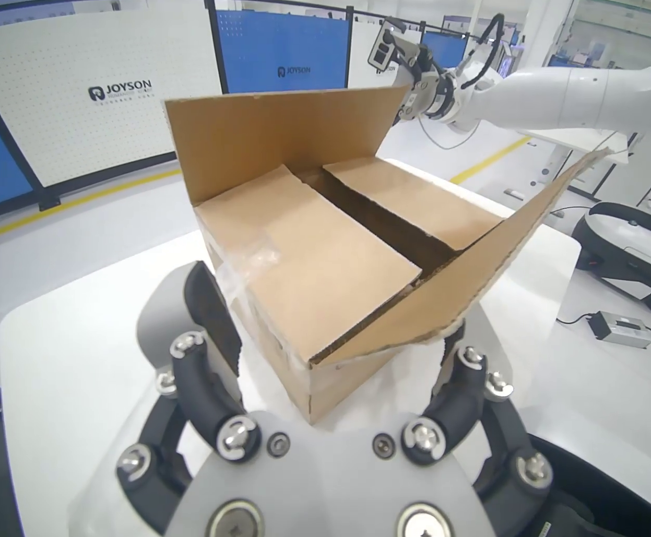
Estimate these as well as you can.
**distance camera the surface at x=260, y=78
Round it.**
220 cm

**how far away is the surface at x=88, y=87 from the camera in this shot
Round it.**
153 cm

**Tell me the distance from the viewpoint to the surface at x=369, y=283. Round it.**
20 cm

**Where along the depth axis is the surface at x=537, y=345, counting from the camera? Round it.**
36 cm

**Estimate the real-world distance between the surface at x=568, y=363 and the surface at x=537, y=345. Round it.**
105 cm

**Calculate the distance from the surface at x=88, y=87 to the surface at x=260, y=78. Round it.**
130 cm

